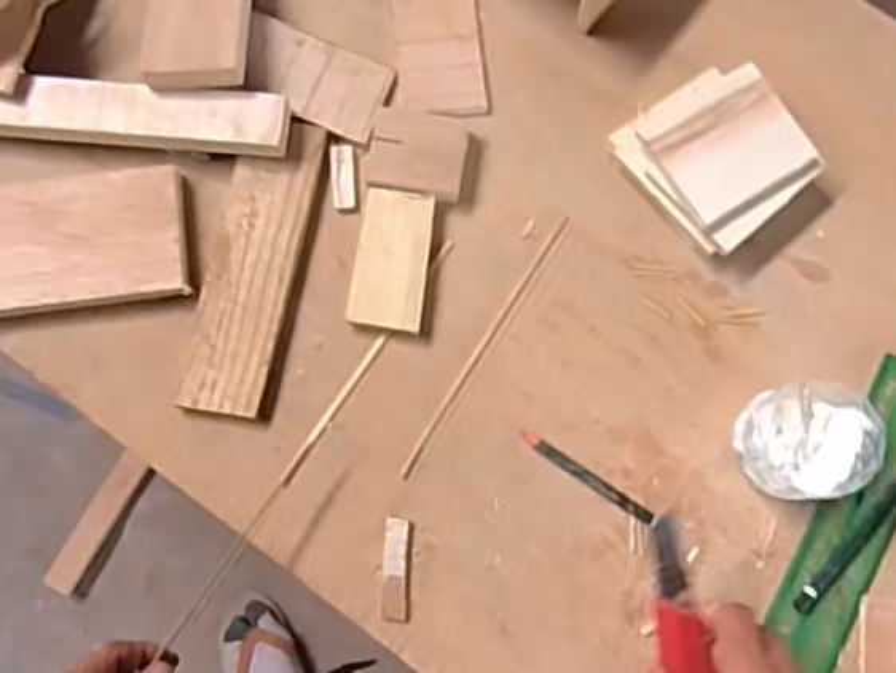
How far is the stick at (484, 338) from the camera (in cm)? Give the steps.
Endpoints: (564, 216), (401, 476)
Physical span ≈ 19.2 cm
Span in pixels = √((564 - 401)² + (476 - 216)²) = 307 px
Focal length ≈ 950 px
Depth = focal length × physical span / span in pixels = 950 × 19.2 / 307 = 59.4 cm
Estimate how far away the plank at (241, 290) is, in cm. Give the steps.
Endpoints: (294, 122), (222, 415)
Physical span ≈ 18.9 cm
Span in pixels = √((294 - 222)² + (415 - 122)²) = 302 px
Depth = focal length × physical span / span in pixels = 950 × 18.9 / 302 = 59.5 cm
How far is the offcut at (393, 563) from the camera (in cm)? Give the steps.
Endpoints: (397, 517), (393, 622)
Physical span ≈ 6.2 cm
Span in pixels = √((397 - 393)² + (622 - 517)²) = 105 px
Depth = focal length × physical span / span in pixels = 950 × 6.2 / 105 = 56.1 cm
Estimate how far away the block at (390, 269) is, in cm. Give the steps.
Endpoints: (405, 191), (383, 330)
Physical span ≈ 8.9 cm
Span in pixels = √((405 - 383)² + (330 - 191)²) = 141 px
Depth = focal length × physical span / span in pixels = 950 × 8.9 / 141 = 60.0 cm
